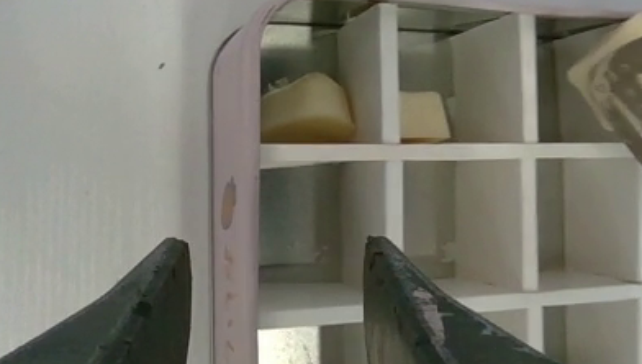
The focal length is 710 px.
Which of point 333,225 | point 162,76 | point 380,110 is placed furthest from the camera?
point 333,225

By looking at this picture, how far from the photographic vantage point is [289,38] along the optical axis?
0.806 ft

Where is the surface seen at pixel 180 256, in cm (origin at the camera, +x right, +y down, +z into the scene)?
(-2.6, 1.4, 12.9)

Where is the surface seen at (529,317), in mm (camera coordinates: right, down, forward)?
(64, 41, 223)

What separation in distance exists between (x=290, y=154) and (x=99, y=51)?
78 mm

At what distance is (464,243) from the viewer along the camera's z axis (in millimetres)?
255

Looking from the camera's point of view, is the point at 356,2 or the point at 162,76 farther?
the point at 162,76

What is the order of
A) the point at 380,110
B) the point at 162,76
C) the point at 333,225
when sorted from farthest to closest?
the point at 333,225, the point at 162,76, the point at 380,110

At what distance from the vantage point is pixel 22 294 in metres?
0.220

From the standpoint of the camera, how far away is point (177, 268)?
125 millimetres

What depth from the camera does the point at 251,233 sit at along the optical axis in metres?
0.188

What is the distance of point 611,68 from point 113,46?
0.514ft

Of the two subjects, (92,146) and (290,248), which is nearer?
(92,146)

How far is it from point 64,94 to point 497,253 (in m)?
0.149

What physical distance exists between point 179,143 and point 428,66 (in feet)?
0.297

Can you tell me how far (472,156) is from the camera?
21.5 centimetres

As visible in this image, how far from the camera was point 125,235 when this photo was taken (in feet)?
0.755

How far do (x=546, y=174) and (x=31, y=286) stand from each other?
0.180 meters

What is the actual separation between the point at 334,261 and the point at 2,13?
5.42 inches

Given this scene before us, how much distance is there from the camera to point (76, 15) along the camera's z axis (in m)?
0.223

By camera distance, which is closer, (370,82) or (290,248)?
(370,82)

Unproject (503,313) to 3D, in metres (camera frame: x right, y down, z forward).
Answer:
(0.057, 0.041, 0.226)

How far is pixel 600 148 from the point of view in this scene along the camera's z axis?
229 mm
